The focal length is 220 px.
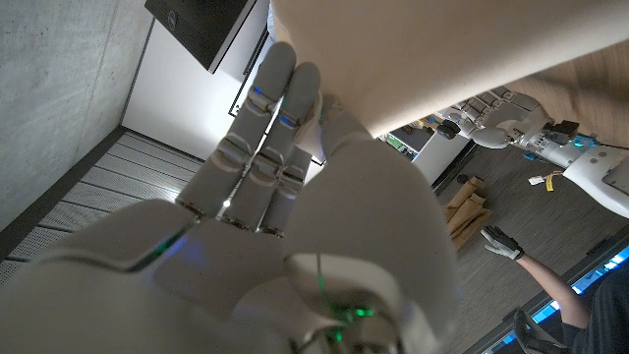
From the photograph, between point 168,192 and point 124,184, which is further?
point 168,192

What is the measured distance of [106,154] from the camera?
1.72 meters

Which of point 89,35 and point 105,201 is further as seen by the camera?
point 105,201

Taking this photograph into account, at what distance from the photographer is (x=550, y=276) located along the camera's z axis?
1024mm

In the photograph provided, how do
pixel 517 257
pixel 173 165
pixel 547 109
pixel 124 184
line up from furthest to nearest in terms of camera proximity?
pixel 173 165 > pixel 124 184 > pixel 517 257 > pixel 547 109

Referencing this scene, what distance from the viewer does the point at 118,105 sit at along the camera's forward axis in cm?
185.0

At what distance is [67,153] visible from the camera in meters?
1.32

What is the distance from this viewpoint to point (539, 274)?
105.2 centimetres

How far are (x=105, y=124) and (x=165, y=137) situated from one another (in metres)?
0.53

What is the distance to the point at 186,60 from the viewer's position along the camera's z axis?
1.99m

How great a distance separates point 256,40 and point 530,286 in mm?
2740

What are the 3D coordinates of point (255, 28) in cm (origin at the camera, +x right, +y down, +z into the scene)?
(-47.3, -122.5, 187.2)

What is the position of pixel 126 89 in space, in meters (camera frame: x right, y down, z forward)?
(-1.583, -0.734, 1.876)

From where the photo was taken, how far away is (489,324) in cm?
159.8

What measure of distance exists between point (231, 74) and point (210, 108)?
388 millimetres

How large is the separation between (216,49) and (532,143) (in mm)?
900

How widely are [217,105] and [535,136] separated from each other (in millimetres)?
2396

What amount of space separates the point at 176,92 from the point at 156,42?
38.5 centimetres

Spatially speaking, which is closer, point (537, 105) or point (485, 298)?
point (537, 105)

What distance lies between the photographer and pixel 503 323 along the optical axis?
155.1 cm

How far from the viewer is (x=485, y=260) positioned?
67.98 inches

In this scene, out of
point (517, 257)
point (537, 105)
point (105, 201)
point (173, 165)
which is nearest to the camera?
point (537, 105)

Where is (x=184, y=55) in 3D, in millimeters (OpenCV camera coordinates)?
(-1140, -1060, 1973)
